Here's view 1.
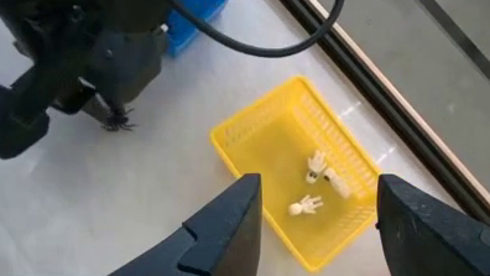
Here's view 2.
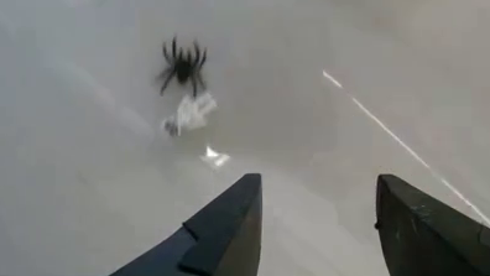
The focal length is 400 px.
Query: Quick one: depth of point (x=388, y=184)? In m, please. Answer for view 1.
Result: 0.097
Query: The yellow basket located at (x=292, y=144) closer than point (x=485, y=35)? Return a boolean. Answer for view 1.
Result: True
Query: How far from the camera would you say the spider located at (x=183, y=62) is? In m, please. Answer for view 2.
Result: 0.238
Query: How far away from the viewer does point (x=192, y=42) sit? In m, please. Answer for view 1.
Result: 0.449
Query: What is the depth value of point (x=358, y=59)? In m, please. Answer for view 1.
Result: 0.454
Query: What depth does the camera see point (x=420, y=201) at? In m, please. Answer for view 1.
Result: 0.084
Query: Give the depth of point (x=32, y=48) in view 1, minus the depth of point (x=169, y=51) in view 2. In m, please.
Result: 0.056
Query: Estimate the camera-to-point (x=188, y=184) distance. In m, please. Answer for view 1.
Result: 0.399
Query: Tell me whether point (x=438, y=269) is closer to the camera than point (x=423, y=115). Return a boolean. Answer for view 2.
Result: True
